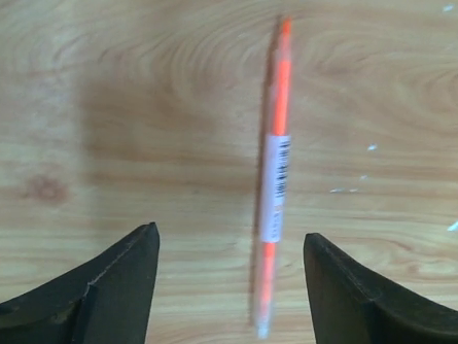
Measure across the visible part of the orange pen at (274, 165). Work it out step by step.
Physical span ≈ 15.2 cm
Endpoints: (259, 337), (288, 19)
Apparent span = √((288 - 259)² + (337 - 19)²) = 319 px
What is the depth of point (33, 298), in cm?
8.6
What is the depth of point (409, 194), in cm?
19.9
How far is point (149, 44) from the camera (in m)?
0.151
